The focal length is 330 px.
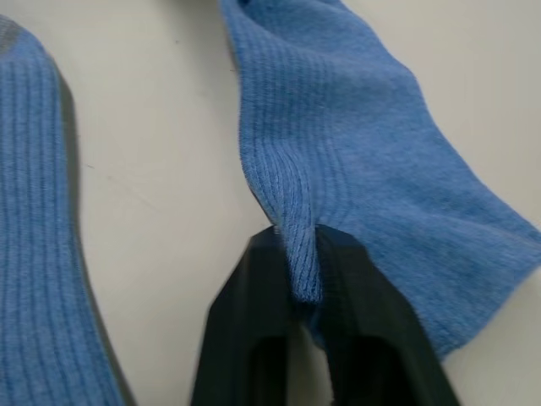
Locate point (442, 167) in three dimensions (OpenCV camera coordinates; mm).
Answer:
(61, -12, 115)

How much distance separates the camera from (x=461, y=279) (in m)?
0.088

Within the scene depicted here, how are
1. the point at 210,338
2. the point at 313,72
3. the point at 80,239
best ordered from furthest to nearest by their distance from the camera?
the point at 313,72, the point at 80,239, the point at 210,338

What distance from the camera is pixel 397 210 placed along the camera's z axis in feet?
0.337

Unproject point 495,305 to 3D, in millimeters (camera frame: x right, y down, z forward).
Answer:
(58, 27, 84)

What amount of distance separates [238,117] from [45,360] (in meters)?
0.081

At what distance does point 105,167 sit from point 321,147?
2.74 inches

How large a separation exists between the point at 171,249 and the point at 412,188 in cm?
7.9

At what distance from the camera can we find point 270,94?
108 mm

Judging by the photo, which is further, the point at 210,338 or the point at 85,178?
the point at 85,178

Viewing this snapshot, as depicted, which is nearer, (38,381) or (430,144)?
(38,381)

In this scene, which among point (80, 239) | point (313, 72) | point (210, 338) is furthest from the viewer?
point (313, 72)

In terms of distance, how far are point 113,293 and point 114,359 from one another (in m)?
0.016

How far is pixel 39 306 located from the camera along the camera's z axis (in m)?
0.076

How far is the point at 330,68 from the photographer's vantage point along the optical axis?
0.384 feet

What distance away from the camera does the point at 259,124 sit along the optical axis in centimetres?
10.7

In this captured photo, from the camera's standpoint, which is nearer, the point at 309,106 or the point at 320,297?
the point at 320,297

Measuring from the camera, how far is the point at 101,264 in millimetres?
88

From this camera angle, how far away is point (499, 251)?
0.291 ft

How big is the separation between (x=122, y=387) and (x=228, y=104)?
9.1cm

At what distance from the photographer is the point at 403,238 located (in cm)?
9.6

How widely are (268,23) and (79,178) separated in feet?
0.308

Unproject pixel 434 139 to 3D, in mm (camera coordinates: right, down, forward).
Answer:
(62, -23, 123)
